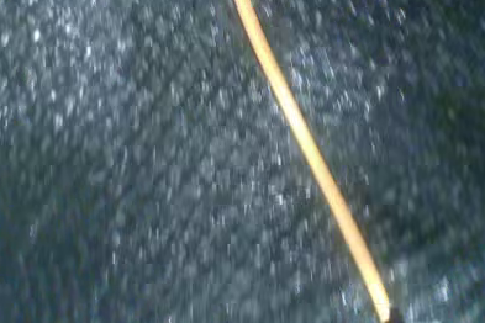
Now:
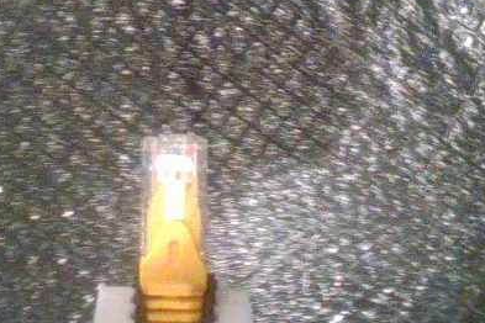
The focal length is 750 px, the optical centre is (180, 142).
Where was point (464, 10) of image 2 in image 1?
out of view
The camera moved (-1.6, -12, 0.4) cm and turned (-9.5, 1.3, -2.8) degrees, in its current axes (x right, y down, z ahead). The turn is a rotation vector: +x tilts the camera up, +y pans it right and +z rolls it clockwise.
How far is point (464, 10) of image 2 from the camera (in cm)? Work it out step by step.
Match in image 1: out of view, so can't triangulate
Depth by eye ≈ 26.2 cm
